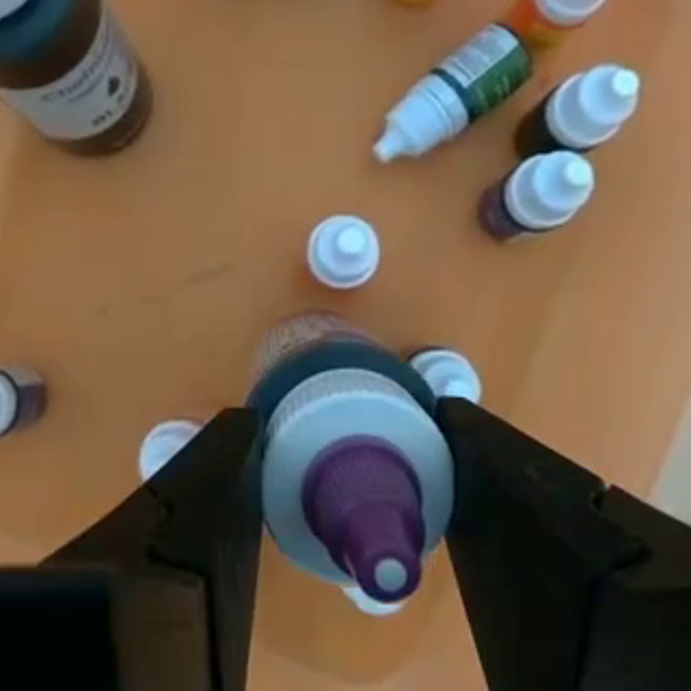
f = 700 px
If the printed label at x=74, y=106 were knocked directly away from the tiny white-topped bottle at x=344, y=240, would it slide toward the left or right edge of the picture? Return JSON.

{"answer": "left"}

If the robot kept only the left half of the image, would the printed label at x=74, y=106 still be visible? Return JSON.

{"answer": "yes"}

